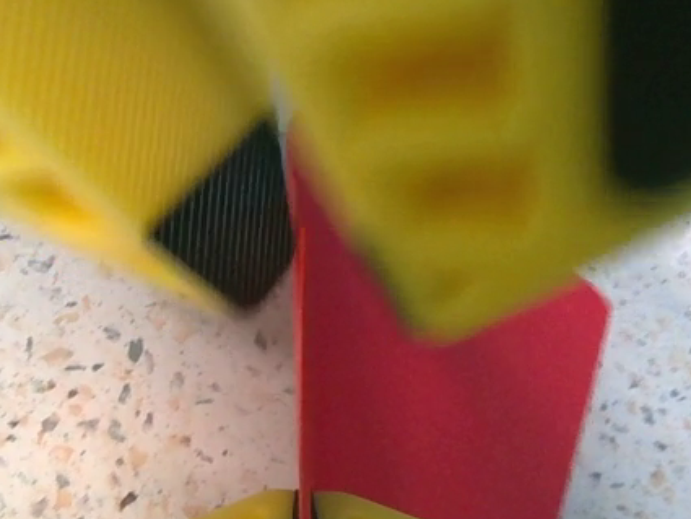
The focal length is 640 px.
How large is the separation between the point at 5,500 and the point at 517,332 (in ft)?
0.387

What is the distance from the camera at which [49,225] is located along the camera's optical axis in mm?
71

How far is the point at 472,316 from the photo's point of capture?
0.062m

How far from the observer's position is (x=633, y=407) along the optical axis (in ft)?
0.528

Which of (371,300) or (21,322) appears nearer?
(21,322)

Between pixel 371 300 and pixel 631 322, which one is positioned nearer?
pixel 371 300

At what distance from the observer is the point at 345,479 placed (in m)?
0.122

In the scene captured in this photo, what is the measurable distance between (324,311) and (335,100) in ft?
0.346

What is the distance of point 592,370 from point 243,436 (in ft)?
0.299

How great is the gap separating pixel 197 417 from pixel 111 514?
0.94 inches

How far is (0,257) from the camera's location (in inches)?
4.95

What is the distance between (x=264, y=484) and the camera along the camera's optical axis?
0.120 meters

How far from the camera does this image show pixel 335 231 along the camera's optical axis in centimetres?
15.3

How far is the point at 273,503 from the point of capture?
0.267ft

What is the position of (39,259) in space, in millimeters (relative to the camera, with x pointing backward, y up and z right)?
(-128, 0, -64)

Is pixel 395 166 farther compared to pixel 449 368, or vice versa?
pixel 449 368

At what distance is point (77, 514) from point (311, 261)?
2.82 inches

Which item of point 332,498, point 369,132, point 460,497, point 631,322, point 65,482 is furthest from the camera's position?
point 631,322

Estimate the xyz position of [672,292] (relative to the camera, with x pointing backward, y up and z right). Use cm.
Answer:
(-18.9, -1.0, 9.3)

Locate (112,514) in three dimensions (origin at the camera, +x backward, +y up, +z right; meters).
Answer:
(-0.108, -0.045, -0.041)

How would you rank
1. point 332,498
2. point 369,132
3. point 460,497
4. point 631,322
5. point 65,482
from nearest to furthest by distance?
1. point 369,132
2. point 332,498
3. point 65,482
4. point 460,497
5. point 631,322

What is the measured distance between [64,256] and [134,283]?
0.016 metres

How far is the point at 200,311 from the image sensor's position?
135 mm
